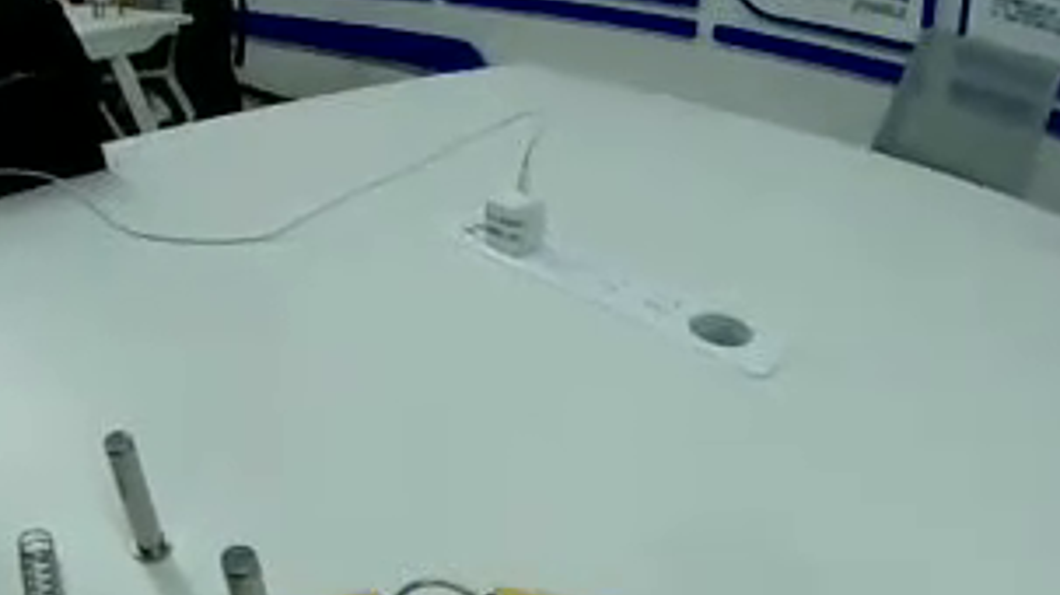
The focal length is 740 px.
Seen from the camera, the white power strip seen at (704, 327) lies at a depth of 438 mm.
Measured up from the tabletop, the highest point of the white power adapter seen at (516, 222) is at 40 mm.
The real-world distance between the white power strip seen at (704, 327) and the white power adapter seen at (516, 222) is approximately 152 mm.
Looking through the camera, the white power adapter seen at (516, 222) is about 515 mm away.
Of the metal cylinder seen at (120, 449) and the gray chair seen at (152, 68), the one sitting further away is the gray chair.
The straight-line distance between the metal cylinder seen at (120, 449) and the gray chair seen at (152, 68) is 2274 mm.
